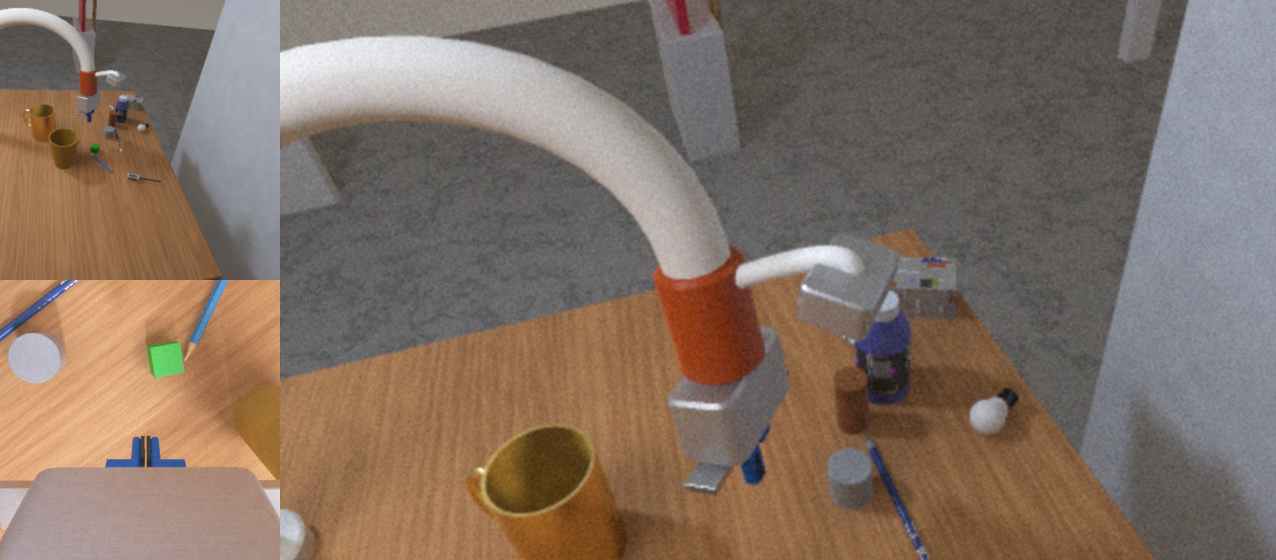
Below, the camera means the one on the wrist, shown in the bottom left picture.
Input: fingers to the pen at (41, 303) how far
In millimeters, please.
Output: 143 millimeters.
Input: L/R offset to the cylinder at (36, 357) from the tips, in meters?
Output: 0.080 meters left.
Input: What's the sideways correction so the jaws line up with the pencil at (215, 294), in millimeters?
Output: 60 millimeters right.
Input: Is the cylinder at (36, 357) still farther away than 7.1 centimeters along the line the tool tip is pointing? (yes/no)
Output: No.
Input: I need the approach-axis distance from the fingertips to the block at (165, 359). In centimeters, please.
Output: 8.2 centimeters.
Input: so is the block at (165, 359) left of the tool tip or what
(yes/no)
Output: No.
